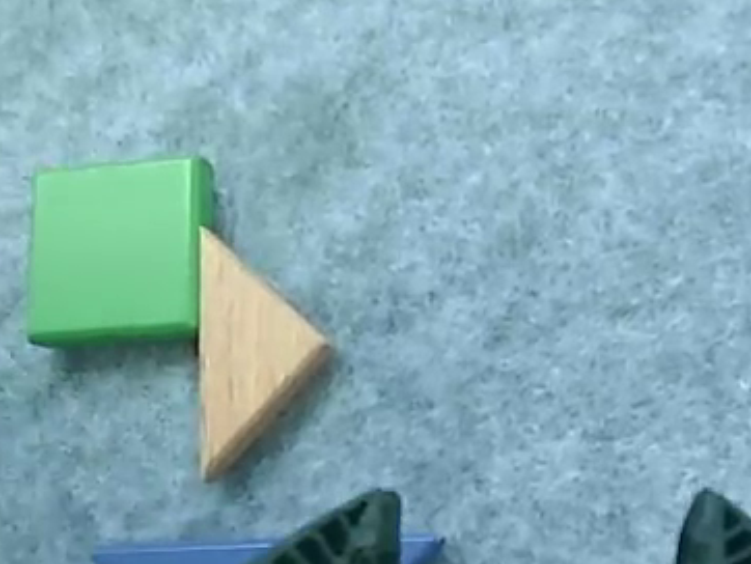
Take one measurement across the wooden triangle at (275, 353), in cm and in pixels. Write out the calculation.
Physical size ~ 2.5 cm
Endpoints: (200, 353), (330, 353)
Apparent size = 330 - 200 = 130 px
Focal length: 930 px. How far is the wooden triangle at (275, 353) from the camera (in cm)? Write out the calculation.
Distance = focal length * physical size / apparent size = 930 * 2.5 / 130 = 17.9 cm
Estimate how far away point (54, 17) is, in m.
0.20
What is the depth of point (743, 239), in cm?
17.1
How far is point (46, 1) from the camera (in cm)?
20.5
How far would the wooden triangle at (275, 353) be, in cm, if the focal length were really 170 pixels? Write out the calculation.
Distance = focal length * physical size / apparent size = 170 * 2.5 / 130 = 3.3 cm
